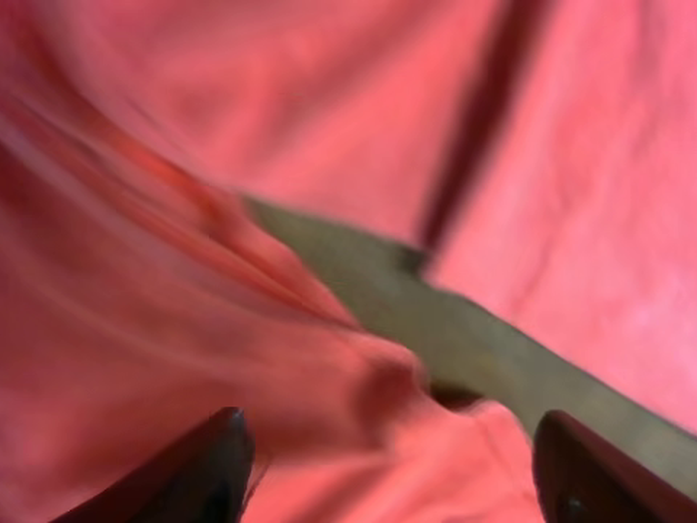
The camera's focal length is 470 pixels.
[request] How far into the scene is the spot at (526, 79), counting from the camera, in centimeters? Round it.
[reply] roughly 13 centimeters
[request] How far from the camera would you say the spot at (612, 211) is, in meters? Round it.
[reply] roughly 0.15 meters
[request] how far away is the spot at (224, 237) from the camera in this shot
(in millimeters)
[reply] roughly 164 millimeters
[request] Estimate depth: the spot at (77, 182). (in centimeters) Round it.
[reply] roughly 16 centimeters
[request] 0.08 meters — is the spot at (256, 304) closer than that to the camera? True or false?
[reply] false
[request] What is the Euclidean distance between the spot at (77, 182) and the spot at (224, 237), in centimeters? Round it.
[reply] roughly 5 centimeters
